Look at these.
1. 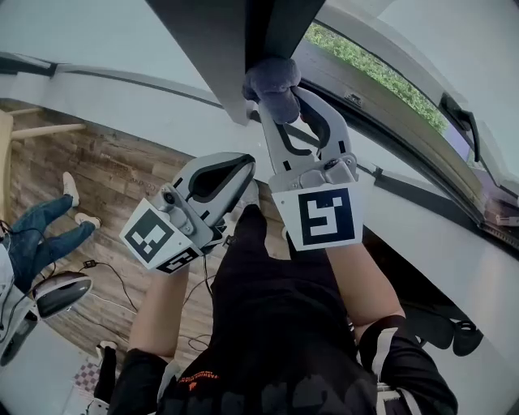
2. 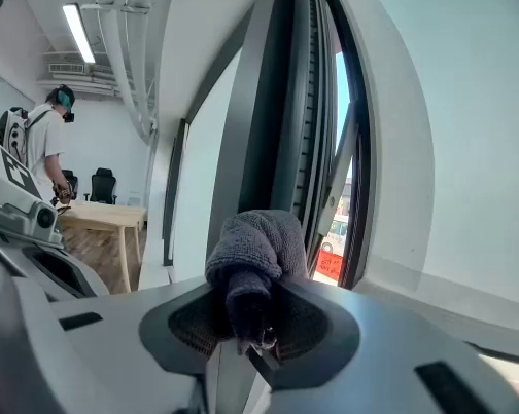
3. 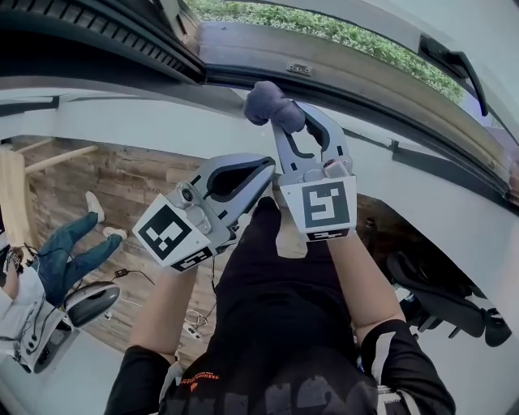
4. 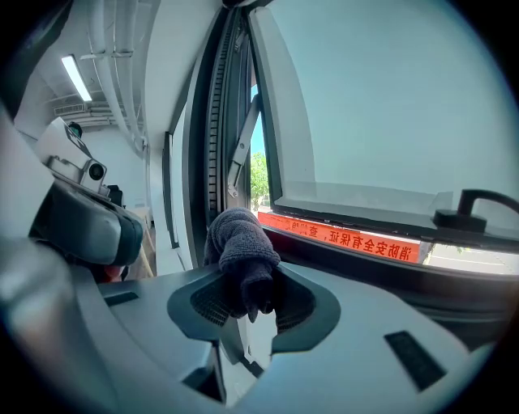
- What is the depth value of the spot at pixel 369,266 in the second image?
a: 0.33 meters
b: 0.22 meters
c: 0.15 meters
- b
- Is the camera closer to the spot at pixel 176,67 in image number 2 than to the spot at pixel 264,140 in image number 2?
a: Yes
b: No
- b
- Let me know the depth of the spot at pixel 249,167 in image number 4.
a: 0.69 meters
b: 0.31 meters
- b
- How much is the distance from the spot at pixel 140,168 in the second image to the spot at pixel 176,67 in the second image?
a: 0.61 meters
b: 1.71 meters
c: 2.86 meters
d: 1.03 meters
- c
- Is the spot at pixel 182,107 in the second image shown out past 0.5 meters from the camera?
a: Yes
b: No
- a
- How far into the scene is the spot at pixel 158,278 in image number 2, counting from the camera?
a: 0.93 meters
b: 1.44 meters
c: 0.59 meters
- b
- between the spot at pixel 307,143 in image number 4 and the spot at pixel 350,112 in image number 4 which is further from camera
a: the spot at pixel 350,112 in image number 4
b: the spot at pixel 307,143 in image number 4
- b
